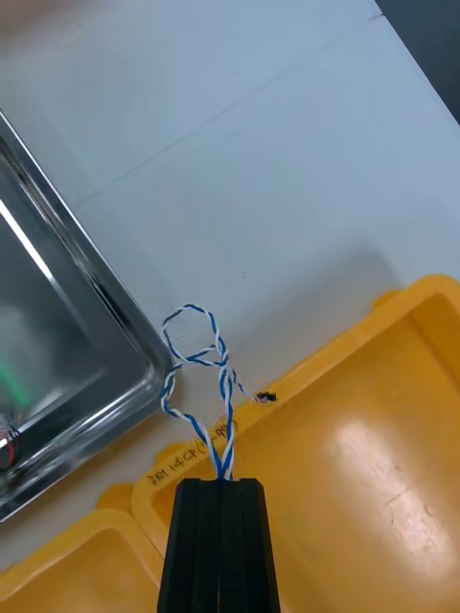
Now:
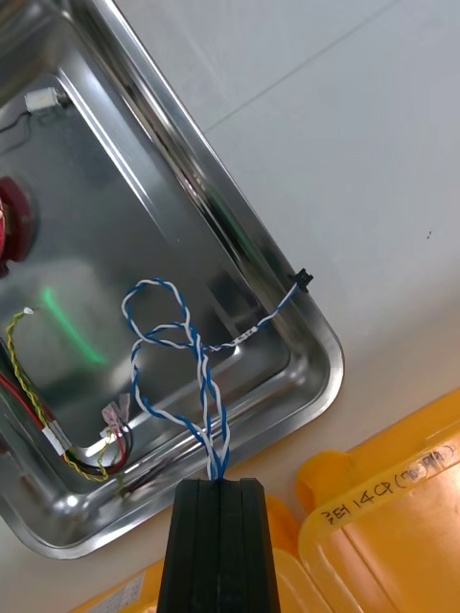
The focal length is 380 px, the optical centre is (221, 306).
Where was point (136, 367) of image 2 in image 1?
[25, 381]
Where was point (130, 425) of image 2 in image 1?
[20, 430]
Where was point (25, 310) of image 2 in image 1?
out of view
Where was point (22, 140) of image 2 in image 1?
out of view
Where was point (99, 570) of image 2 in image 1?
out of view
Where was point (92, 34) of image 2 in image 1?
out of view
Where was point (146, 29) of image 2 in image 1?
[36, 132]
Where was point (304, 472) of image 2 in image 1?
[157, 460]
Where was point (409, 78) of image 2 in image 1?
[222, 168]
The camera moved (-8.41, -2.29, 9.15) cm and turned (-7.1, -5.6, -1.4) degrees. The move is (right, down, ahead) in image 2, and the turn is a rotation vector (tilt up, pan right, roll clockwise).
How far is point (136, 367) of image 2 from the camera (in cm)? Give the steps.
Match in image 1: (25, 381)
Lens distortion: small
Corrected for the turn = (25, 381) rotated by (7.1, 5.6, 1.4) degrees = (71, 327)
Shift in x = 71 − 136 = -65 px
Pixels from centre = 71 − 221 = -150 px
Depth = (focal length × move right − pixels from centre × move ahead) / shift = (380 × (-8.41) − (-150) × 9.15) / (-65) = (-3195.8 − (-1372.5)) / (-65) = -1823.3 / (-65) = 28.1 cm
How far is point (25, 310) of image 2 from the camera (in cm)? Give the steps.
Match in image 1: out of view, so can't triangulate
Depth ≈ 27.5 cm
